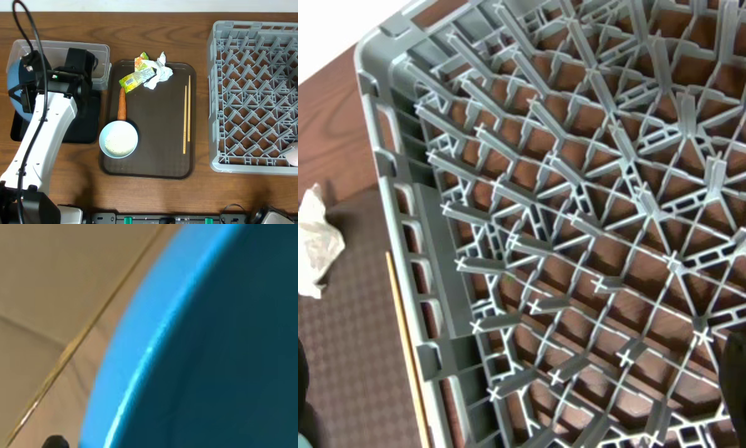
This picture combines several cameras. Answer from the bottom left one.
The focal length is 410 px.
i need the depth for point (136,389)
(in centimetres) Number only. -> 6.9
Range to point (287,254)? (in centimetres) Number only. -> 11.6
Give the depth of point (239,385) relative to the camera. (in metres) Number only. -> 0.132
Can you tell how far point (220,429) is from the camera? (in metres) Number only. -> 0.136
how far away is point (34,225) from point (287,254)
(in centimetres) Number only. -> 42.5
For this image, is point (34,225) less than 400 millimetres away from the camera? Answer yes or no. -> no
